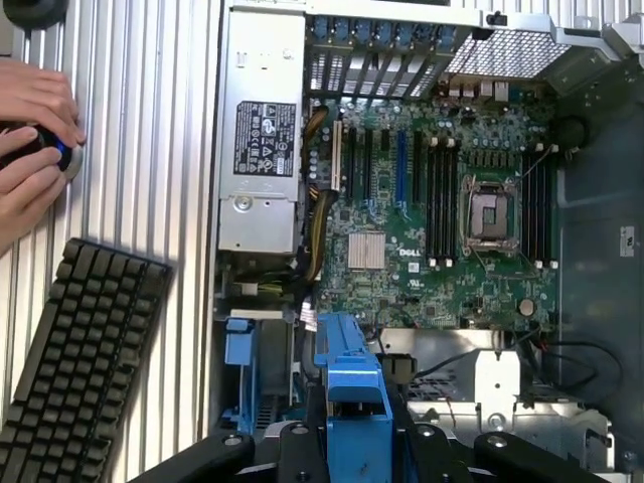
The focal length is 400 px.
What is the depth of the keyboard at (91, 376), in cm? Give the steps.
True size ≈ 12.2 cm
Opposite edges: (28, 355), (132, 390)
Apparent size = √((132 - 28)² + (390 - 355)²) = 110 px
Depth = focal length × true size / apparent size = 400 × 12.2 / 110 = 44.4 cm
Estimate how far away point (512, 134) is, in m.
0.505
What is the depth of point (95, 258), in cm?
46.0
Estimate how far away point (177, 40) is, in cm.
50.4
